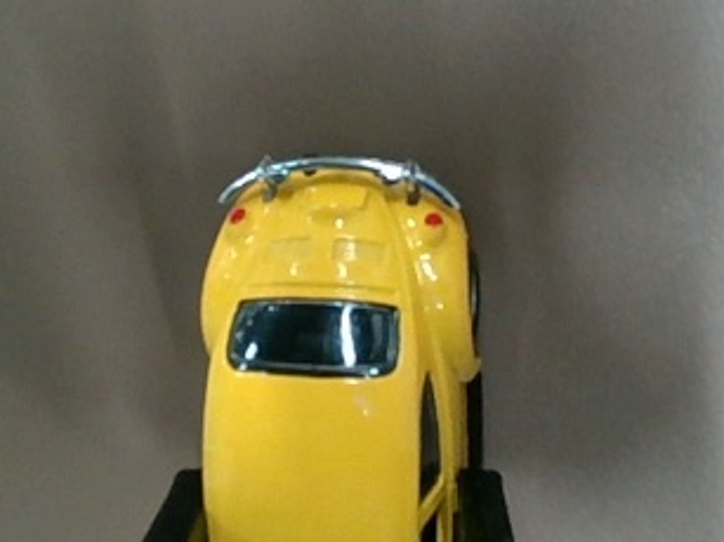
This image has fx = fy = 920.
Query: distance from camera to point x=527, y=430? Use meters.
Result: 0.171 meters
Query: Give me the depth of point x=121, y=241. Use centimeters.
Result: 17.6 centimeters
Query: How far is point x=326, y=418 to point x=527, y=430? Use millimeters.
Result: 51 millimeters
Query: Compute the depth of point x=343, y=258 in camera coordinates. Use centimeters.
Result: 13.6 centimeters
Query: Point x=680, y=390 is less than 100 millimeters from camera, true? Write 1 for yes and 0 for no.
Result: 0
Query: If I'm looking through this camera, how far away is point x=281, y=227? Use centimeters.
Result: 14.1 centimeters
